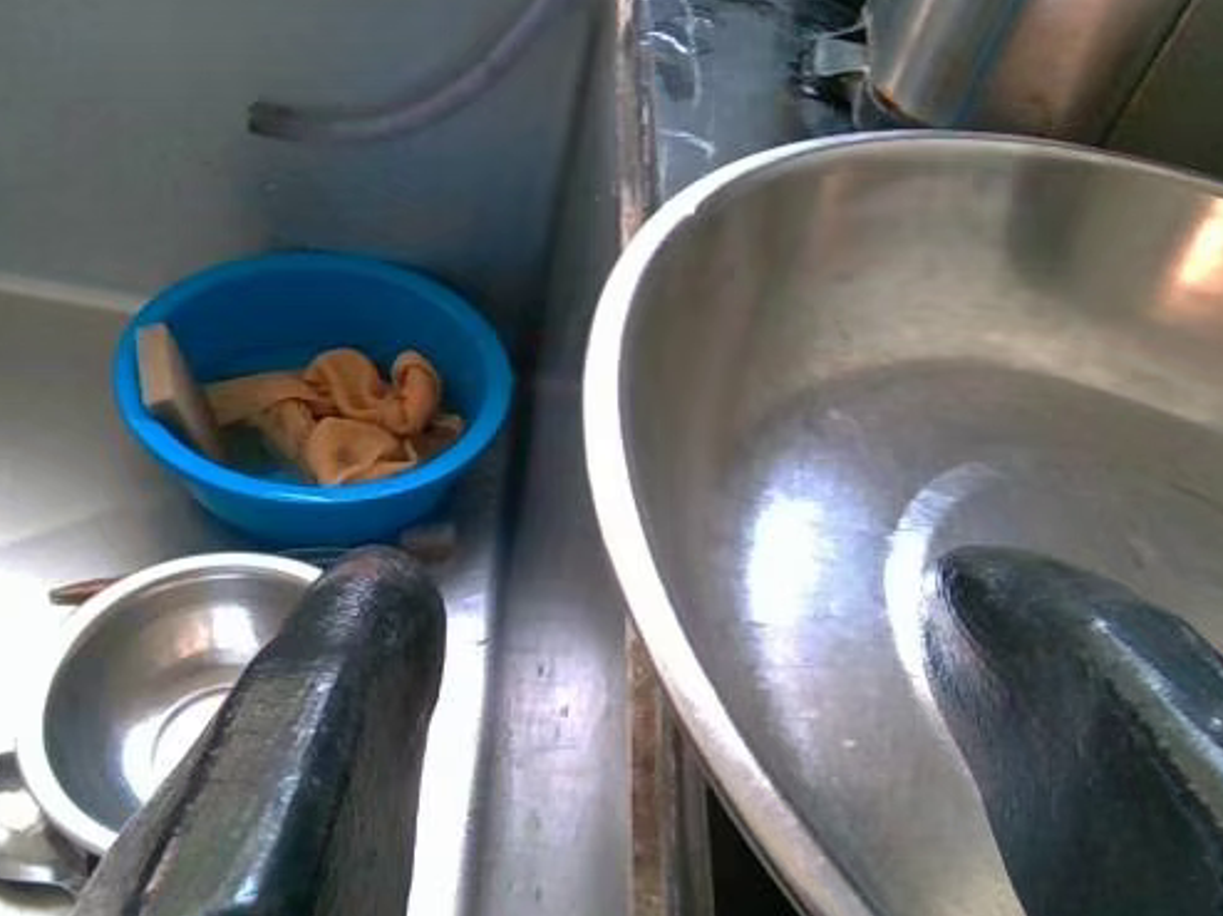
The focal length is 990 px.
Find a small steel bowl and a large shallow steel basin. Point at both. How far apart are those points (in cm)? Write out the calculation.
Small steel bowl: at (164, 639), depth ≈ 36.3 cm
Large shallow steel basin: at (881, 353), depth ≈ 18.0 cm
Offset across the image ≈ 22.0 cm
Depth offset = 36.3 - 18.0 = 18.3 cm
Straight-line distance = sqrt(offset across the image^2 + depth offset^2) = sqrt(22.0^2 + 18.3^2) = 28.6 cm
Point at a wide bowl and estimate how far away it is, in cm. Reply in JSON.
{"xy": [259, 314], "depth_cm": 45.7}
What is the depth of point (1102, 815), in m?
0.072
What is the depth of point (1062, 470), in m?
0.179
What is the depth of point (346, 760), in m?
0.066
